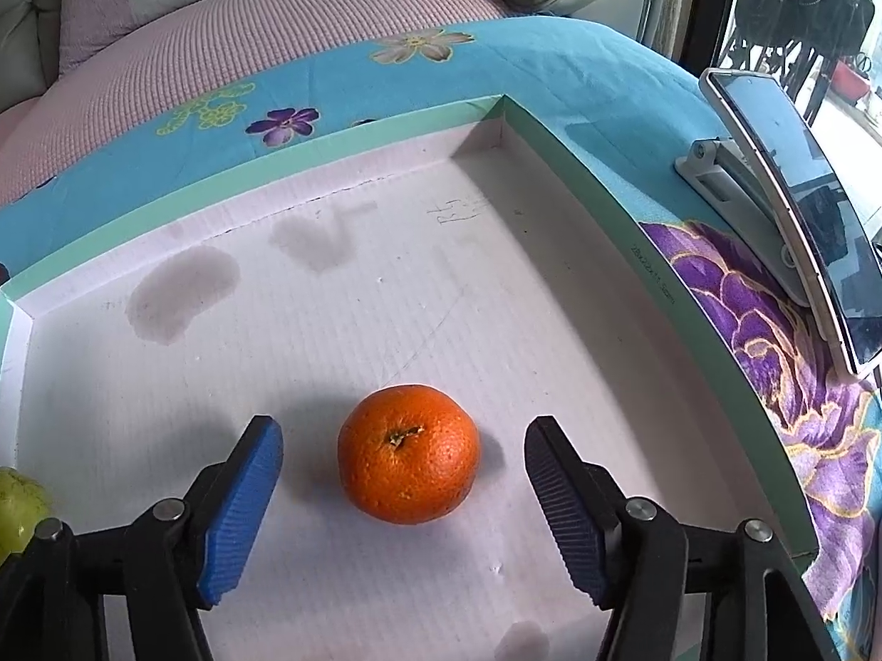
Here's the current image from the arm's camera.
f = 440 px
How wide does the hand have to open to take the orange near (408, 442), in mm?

37mm

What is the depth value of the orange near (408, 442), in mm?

103mm

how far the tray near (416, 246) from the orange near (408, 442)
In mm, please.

96mm

